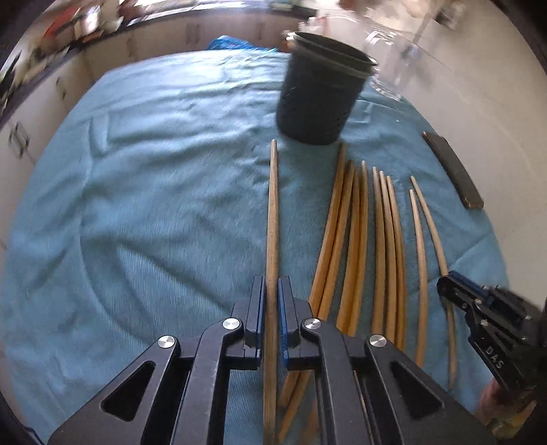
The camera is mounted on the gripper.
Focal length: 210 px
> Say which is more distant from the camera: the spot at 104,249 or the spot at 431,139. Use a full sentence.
Of the spot at 104,249 and the spot at 431,139, the camera is farther from the spot at 431,139.
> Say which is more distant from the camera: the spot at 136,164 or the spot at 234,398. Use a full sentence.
Of the spot at 136,164 and the spot at 234,398, the camera is farther from the spot at 136,164.
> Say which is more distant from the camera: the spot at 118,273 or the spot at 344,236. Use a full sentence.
Of the spot at 118,273 and the spot at 344,236, the camera is farther from the spot at 344,236.
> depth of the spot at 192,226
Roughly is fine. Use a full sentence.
From where the picture was taken, the spot at 192,226 is about 138 mm away.
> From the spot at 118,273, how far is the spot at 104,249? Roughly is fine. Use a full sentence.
The vector from the spot at 118,273 to the spot at 104,249 has a length of 24 mm.
